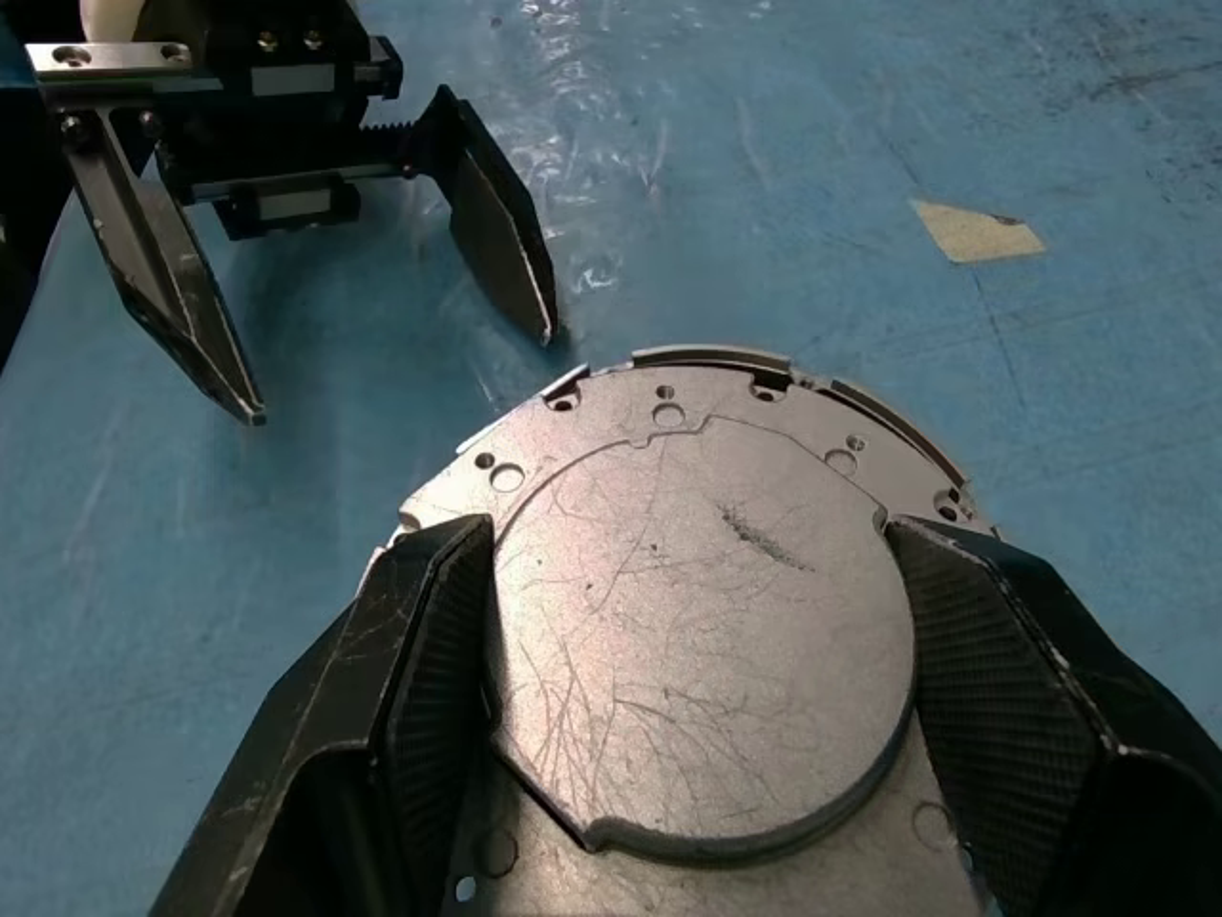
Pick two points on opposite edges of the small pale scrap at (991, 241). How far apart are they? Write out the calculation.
Actual span ≈ 2.8 cm
Opposite edges: (929, 230), (1044, 251)
Apparent span = √((1044 - 929)² + (251 - 230)²) = 117 px
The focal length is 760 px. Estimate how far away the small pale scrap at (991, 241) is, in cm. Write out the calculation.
Depth = focal length × actual span / apparent span = 760 × 2.8 / 117 = 18.2 cm
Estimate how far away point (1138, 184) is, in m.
0.200
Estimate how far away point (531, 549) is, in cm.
10.0
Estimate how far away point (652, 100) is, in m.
0.249
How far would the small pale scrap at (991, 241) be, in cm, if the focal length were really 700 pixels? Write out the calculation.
Depth = focal length × actual span / apparent span = 700 × 2.8 / 117 = 16.8 cm
